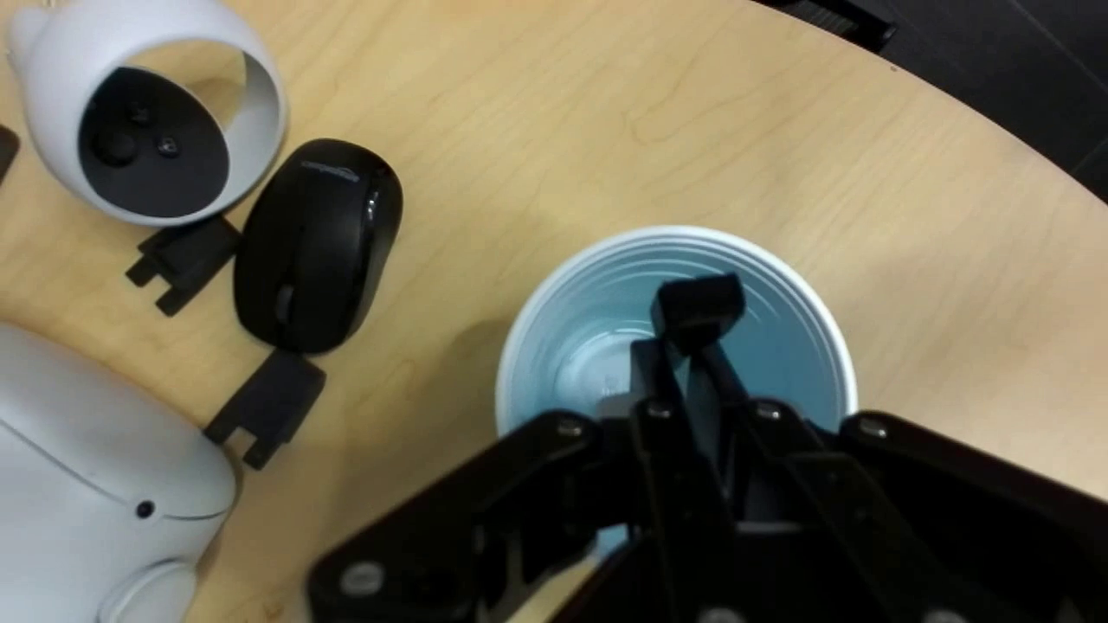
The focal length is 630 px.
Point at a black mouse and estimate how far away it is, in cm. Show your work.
Position in the image: (321, 228)
Edge pixels: (277, 346), (352, 144)
Size in pixels = √((352 − 277)² + (346 − 144)²) = 215 px
Physical size ≈ 9.4 cm
Distance = focal length × physical size / size in pixels = 630 × 9.4 / 215 = 27.5 cm
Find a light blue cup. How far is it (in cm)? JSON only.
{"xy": [794, 364], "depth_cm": 18.0}
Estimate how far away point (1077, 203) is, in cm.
30.2
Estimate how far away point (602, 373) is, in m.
0.28
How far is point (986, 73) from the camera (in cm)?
109.6
